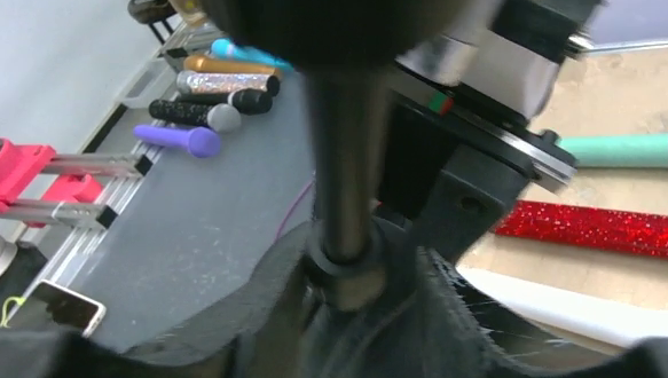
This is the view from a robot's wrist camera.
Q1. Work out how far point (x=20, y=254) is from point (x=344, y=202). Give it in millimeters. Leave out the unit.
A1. 1063

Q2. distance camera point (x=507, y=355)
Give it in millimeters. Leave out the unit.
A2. 68

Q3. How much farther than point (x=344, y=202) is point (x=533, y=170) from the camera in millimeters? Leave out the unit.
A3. 42

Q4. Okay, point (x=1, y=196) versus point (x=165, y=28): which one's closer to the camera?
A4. point (x=1, y=196)

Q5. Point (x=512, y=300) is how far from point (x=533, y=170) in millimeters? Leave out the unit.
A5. 340

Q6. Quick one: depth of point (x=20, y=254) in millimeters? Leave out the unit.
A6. 973

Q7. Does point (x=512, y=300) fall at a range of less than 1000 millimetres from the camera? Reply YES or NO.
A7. YES

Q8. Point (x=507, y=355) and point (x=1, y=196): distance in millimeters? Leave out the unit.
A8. 1073

